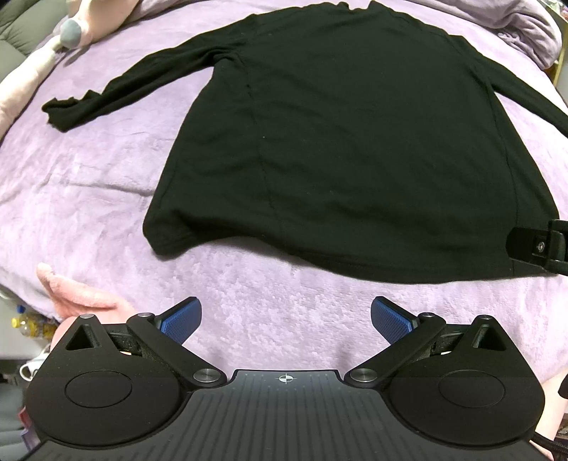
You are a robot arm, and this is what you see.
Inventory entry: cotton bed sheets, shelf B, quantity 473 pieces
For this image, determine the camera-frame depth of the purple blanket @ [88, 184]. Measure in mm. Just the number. 269
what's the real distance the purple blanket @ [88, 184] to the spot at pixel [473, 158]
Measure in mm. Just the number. 458
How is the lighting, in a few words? Bright and fairly even
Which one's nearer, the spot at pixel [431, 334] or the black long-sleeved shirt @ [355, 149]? spot at pixel [431, 334]
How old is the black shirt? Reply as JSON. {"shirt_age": null, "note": "can't tell from the photo"}
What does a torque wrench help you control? It helps you tighten a bolt or nut to a set torque.
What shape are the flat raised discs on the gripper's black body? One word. Round
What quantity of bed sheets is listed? The entry lists 473 pieces.
